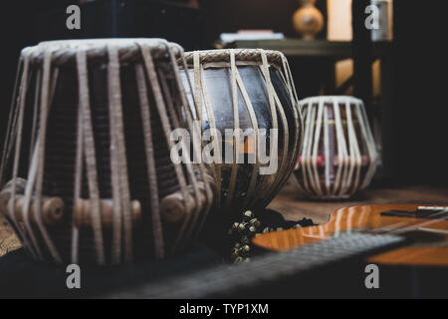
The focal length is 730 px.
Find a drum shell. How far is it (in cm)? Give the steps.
Pixel: (245, 123)
Opposite edges: (239, 65), (263, 206)
Apparent size = sqrt((263 - 239)**2 + (206 - 65)**2) = 143 px
Actual size ~ 23.0 cm
Depth = focal length * actual size / apparent size = 730 * 23.0 / 143 = 117.4 cm
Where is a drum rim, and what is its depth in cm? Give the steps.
Pixel: (99, 50)
Opposite edges: (21, 52), (180, 46)
Apparent size = sqrt((180 - 21)**2 + (52 - 46)**2) = 159 px
Actual size ~ 18.7 cm
Depth = focal length * actual size / apparent size = 730 * 18.7 / 159 = 85.9 cm
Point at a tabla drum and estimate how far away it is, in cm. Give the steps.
Pixel: (245, 122)
Opposite edges: (233, 50), (261, 207)
Apparent size = sqrt((261 - 233)**2 + (207 - 50)**2) = 159 px
Actual size ~ 25.5 cm
Depth = focal length * actual size / apparent size = 730 * 25.5 / 159 = 117.1 cm
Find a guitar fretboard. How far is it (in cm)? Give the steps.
Pixel: (262, 269)
Opposite edges: (111, 297), (401, 237)
Apparent size = sqrt((401 - 111)**2 + (297 - 237)**2) = 296 px
Actual size ~ 30.5 cm
Depth = focal length * actual size / apparent size = 730 * 30.5 / 296 = 75.2 cm
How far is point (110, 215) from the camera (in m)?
0.840
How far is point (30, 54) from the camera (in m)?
0.881
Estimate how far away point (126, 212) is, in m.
0.844
